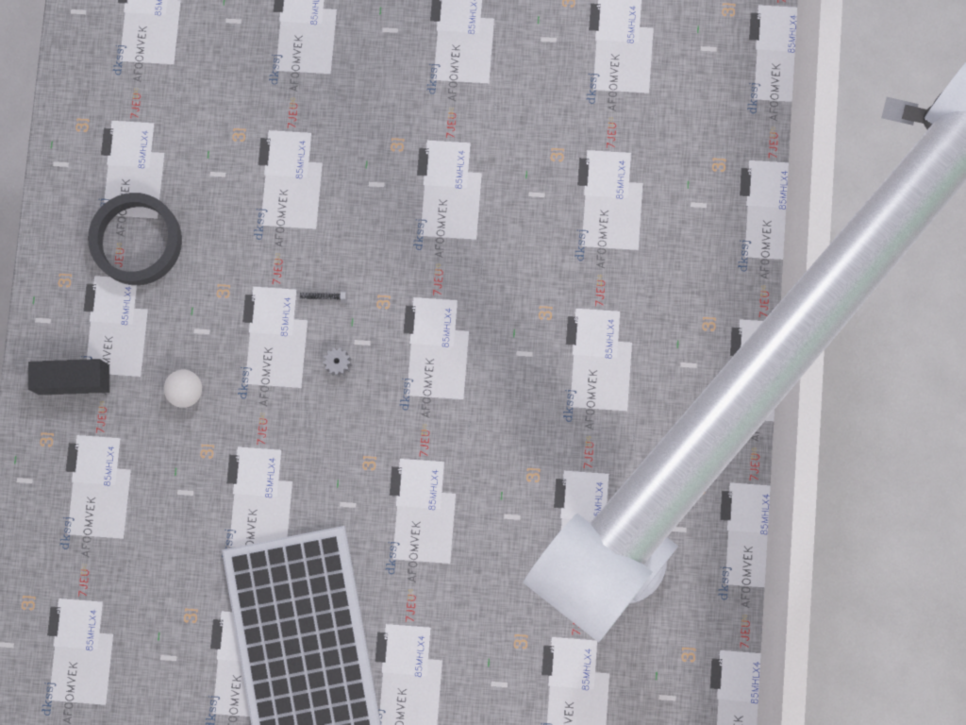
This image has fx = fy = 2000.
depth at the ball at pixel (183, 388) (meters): 2.08
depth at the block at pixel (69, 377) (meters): 2.09
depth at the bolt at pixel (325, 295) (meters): 2.12
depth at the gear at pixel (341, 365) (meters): 2.10
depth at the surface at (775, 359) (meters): 1.53
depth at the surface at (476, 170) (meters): 2.14
